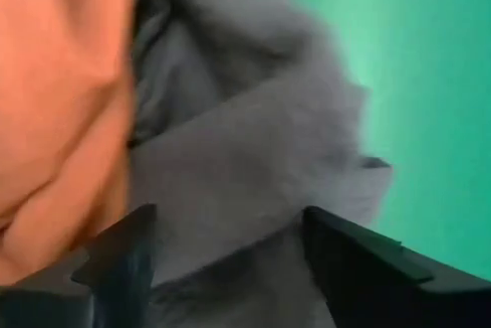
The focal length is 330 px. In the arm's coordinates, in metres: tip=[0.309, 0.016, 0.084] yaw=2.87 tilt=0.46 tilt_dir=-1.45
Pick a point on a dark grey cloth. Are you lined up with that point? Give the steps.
Dark grey cloth: pixel (247, 155)
Where the gripper would land: (232, 218)
Error right in the picture ≈ 0.005 m
Error up in the picture ≈ 0.021 m
Picture right, in the arm's axes = (cos(yaw), sin(yaw)) = (cos(2.87), sin(2.87)) = (-0.963, 0.268)
Picture up, in the arm's axes = (-sin(yaw), cos(yaw)) = (-0.268, -0.963)
Move = error right × picture right + error up × picture up = 0.005 × (-0.963, 0.268) + 0.021 × (-0.268, -0.963) = (-0.010, -0.019) m
Goal = tip + move = (0.309, 0.016) + (-0.010, -0.019) = (0.299, -0.003) m
Distance to move = √((-0.010)² + (-0.019)²) = 0.021 m
Lined up (within 0.02 m)? 0.021 ≥ 0.02, so no
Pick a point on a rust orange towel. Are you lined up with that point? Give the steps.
Rust orange towel: pixel (3, 87)
Where the gripper would land: (232, 218)
Error right in the picture ≈ -0.060 m
Error up in the picture ≈ 0.038 m
Picture right, in the arm's axes = (cos(yaw), sin(yaw)) = (cos(2.87), sin(2.87)) = (-0.963, 0.268)
Picture up, in the arm's axes = (-sin(yaw), cos(yaw)) = (-0.268, -0.963)
Move = error right × picture right + error up × picture up = -0.060 × (-0.963, 0.268) + 0.038 × (-0.268, -0.963) = (0.048, -0.053) m
Goal = tip + move = (0.309, 0.016) + (0.048, -0.053) = (0.357, -0.037) m
Distance to move = √(0.048² + (-0.053)²) = 0.072 m
Lined up (within 0.02 m)? 0.072 ≥ 0.02, so no
